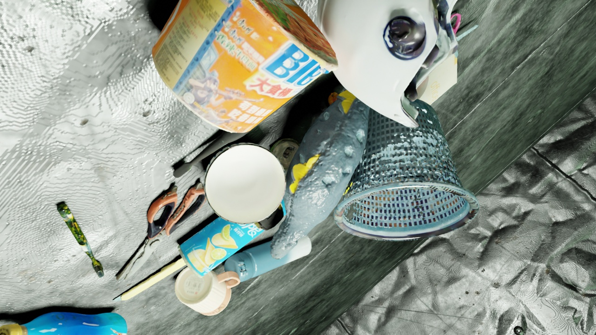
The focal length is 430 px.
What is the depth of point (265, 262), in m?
0.937
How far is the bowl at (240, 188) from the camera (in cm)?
62.6
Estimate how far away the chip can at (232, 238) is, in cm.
74.8
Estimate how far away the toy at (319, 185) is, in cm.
64.9
